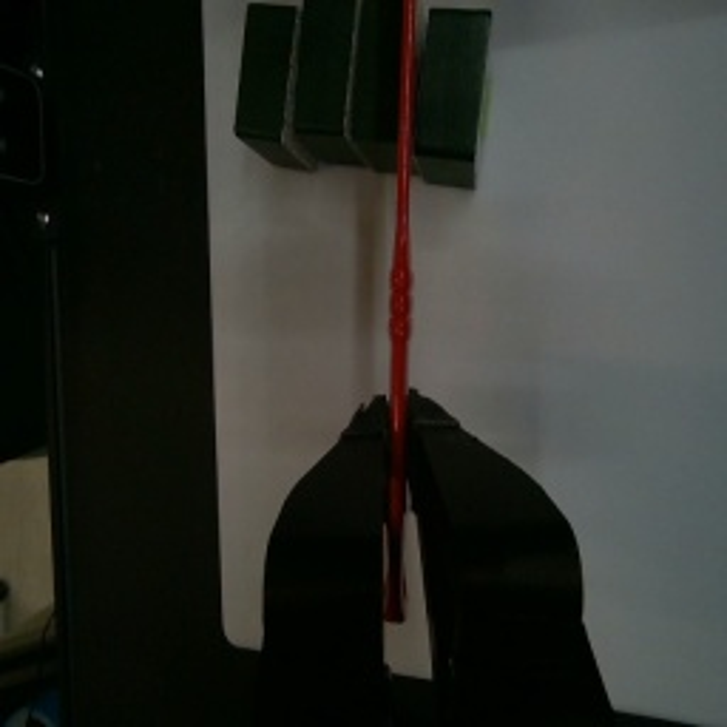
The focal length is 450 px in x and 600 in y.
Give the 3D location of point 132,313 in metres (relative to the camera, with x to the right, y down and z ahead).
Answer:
(-0.115, -0.019, 0.216)

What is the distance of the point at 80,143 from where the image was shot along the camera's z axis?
0.713 ft

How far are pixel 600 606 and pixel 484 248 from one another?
0.378 feet

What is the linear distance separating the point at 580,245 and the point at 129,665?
263mm

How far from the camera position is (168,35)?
0.203 m

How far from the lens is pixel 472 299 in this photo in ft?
0.584

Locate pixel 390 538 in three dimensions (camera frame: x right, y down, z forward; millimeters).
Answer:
(6, 32, 109)

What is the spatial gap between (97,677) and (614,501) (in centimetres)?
26.3

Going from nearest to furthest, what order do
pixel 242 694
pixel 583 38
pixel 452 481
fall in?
pixel 452 481
pixel 583 38
pixel 242 694

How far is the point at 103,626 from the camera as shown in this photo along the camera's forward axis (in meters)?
0.232

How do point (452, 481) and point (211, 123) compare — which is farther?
point (211, 123)

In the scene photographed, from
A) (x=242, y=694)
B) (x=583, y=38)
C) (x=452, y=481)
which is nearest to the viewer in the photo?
(x=452, y=481)

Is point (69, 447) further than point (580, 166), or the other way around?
point (69, 447)

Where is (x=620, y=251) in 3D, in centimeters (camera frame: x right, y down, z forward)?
(9.5, -3.2, 16.4)

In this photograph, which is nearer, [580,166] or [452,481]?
[452,481]

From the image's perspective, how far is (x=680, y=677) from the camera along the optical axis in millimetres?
168

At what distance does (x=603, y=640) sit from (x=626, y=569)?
24 mm

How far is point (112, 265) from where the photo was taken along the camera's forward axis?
0.713 feet

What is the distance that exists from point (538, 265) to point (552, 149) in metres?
0.033

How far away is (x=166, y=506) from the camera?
218 mm

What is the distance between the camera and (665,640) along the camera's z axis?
16.8 cm

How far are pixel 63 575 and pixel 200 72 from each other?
20.5cm

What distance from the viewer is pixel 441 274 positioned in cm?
18.0
